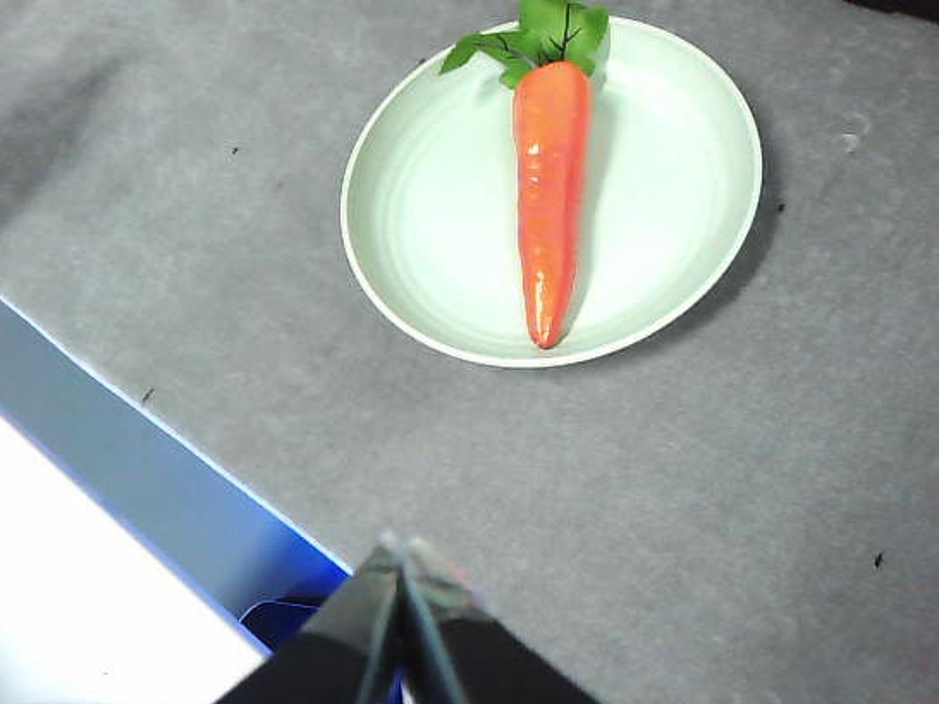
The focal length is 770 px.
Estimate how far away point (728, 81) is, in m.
0.364
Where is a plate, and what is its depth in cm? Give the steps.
Position in the image: (664, 190)
Edge pixels: (341, 236), (762, 160)
Apparent size = sqrt((762 - 341)**2 + (236 - 160)**2) = 428 px
Actual size ~ 19.7 cm
Depth = focal length * actual size / apparent size = 770 * 19.7 / 428 = 35.4 cm
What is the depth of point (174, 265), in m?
0.442
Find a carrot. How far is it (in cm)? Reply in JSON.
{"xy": [549, 190], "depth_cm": 36.2}
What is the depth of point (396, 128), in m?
0.417
